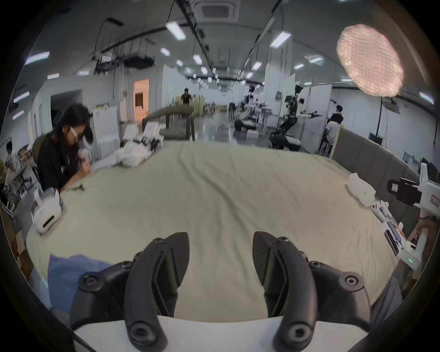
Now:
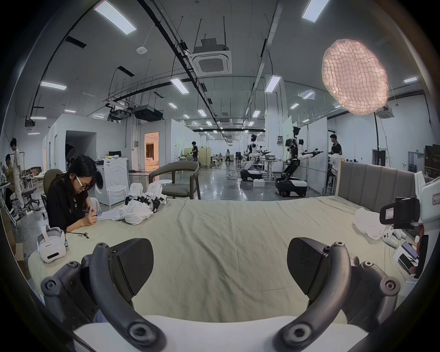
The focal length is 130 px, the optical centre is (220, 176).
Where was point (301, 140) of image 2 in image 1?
[302, 99]
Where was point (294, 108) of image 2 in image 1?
[298, 68]
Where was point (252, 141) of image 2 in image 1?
[250, 91]
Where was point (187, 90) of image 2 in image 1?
[183, 35]
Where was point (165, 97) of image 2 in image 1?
[157, 43]
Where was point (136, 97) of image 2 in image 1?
[125, 45]
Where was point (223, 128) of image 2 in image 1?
[218, 77]
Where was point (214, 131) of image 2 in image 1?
[209, 79]
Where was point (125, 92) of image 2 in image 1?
[113, 42]
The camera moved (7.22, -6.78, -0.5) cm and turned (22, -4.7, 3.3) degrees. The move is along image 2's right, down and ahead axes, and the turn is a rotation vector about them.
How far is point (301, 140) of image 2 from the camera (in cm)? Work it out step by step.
In image 1: (302, 99)
Lens distortion: too large to triangulate
Depth by eye ≈ 221.7 cm
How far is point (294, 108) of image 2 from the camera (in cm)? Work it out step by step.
In image 1: (298, 68)
Lens distortion: too large to triangulate
Depth by eye ≈ 607.2 cm
